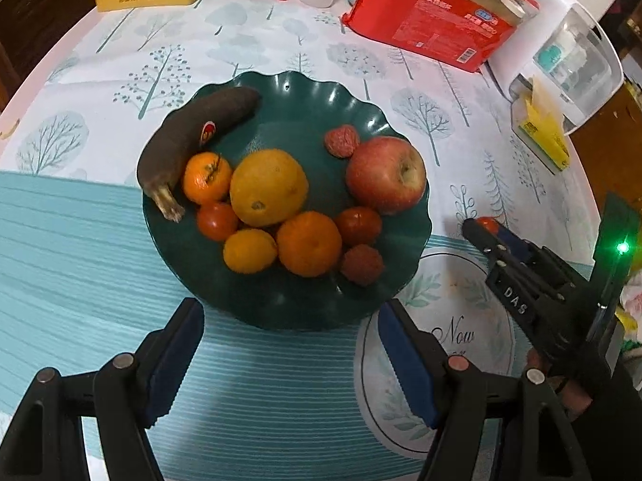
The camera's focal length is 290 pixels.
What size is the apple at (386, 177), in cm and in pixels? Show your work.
Physical span: about 6.2 cm
Edge pixels: (370, 138), (401, 212)
Span in pixels = sqrt((401 - 370)^2 + (212 - 138)^2) = 80 px
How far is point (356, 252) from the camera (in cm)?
20.3
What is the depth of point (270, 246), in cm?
19.3
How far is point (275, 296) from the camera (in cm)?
19.7
